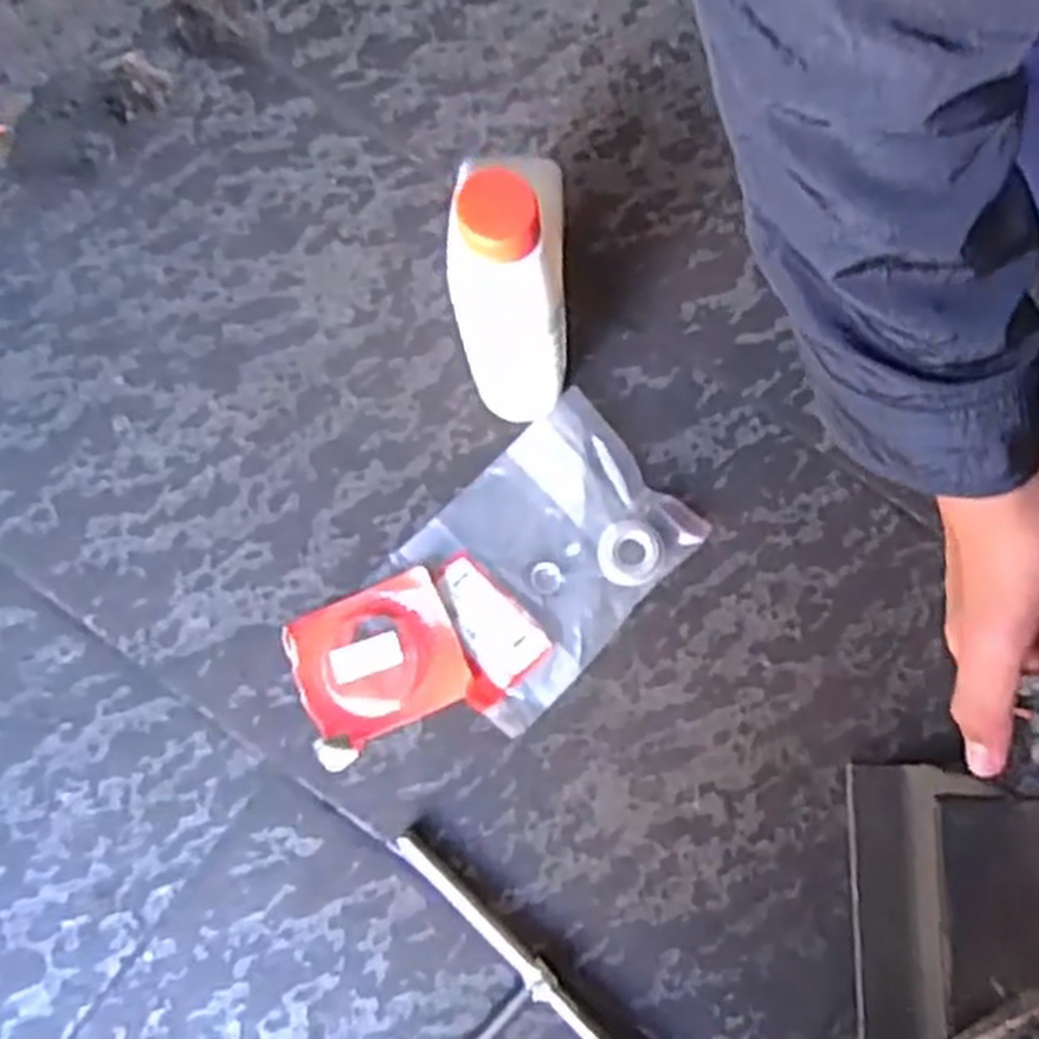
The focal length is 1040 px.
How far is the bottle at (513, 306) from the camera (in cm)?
46.6
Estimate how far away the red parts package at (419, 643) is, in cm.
53.0
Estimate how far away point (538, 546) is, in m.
0.540
